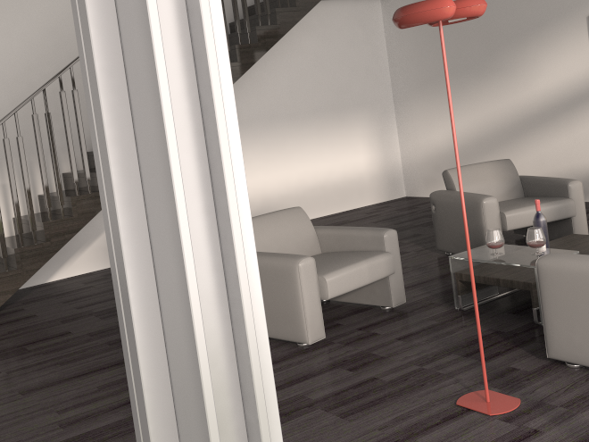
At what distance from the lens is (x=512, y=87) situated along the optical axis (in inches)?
348

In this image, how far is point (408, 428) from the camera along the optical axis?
349cm

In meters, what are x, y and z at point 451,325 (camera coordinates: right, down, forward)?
(0.94, 0.62, 4.82)

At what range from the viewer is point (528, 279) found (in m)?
4.62

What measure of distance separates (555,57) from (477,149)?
157cm

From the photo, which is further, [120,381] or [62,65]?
[62,65]

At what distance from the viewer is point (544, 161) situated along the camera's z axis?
28.5 feet

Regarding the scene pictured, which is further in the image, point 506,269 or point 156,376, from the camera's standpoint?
point 506,269

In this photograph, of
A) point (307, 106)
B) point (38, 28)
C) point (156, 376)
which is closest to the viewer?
point (156, 376)

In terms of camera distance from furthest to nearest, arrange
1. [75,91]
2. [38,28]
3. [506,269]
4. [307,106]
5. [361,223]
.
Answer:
1. [307,106]
2. [361,223]
3. [38,28]
4. [75,91]
5. [506,269]

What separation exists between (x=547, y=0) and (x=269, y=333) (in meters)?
5.27

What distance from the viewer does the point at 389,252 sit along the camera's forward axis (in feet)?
17.1

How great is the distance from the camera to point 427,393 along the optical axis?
3.84 metres

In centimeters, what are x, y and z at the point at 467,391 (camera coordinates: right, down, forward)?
(81, 79, 379)

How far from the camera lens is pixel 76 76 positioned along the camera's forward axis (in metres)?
8.07

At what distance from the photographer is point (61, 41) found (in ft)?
26.1

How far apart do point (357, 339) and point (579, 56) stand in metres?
4.78

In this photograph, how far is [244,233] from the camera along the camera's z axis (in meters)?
1.47

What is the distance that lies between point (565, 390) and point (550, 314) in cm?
39

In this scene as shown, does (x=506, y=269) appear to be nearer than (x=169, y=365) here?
No

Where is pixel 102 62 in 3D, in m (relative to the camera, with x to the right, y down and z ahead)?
(-0.34, -0.28, 1.38)

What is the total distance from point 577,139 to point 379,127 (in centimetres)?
283

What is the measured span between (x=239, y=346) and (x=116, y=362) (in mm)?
3748
